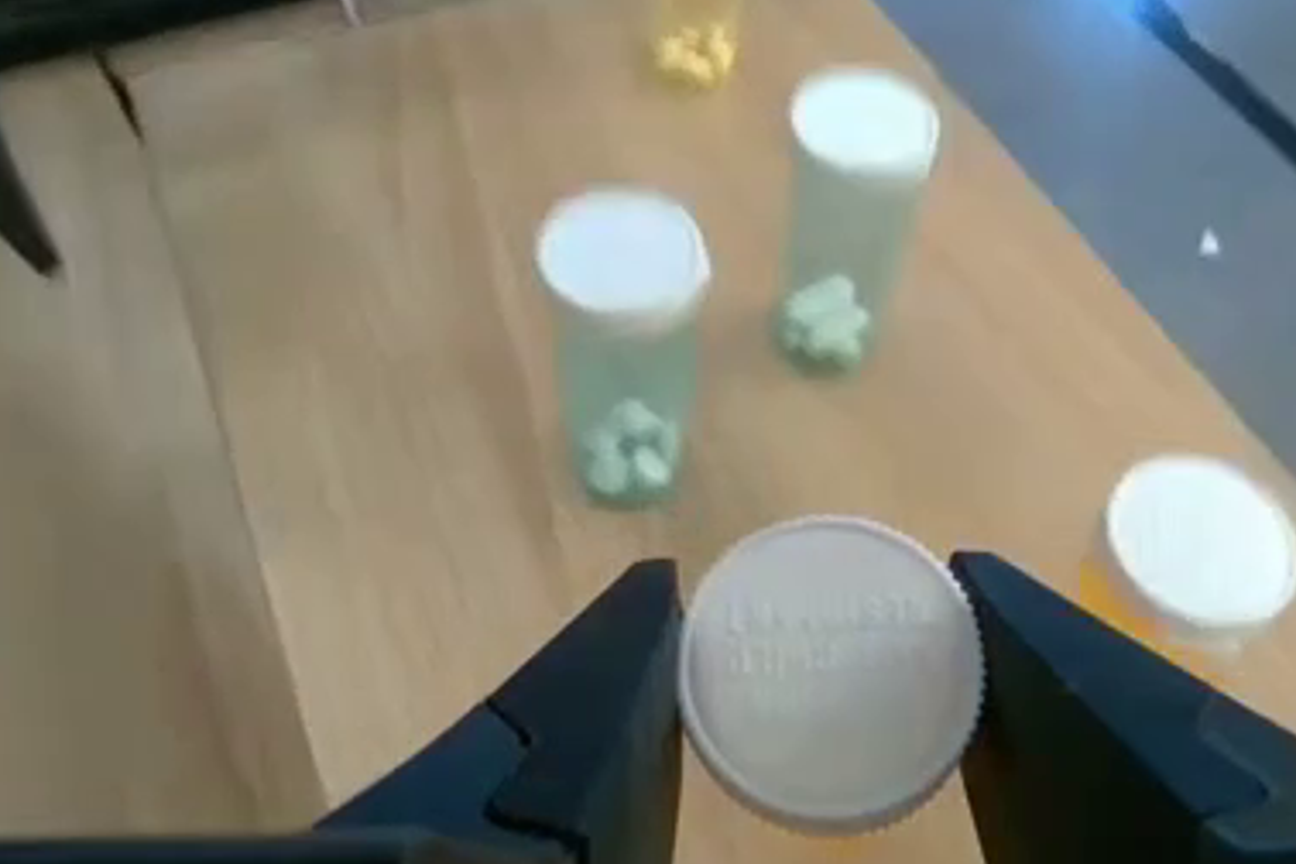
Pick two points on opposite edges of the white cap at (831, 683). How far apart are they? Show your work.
True size ≈ 2.6 cm
Edge pixels: (831, 516), (831, 831)
Size in the image = 831 − 516 = 315 px
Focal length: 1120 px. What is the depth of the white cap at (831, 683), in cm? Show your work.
Depth = focal length × true size / size in the image = 1120 × 2.6 / 315 = 9.2 cm
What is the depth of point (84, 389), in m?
0.40
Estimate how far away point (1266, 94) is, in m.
1.88
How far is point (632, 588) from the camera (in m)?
0.10
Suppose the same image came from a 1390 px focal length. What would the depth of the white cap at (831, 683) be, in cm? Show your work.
Depth = focal length × true size / size in the image = 1390 × 2.6 / 315 = 11.5 cm
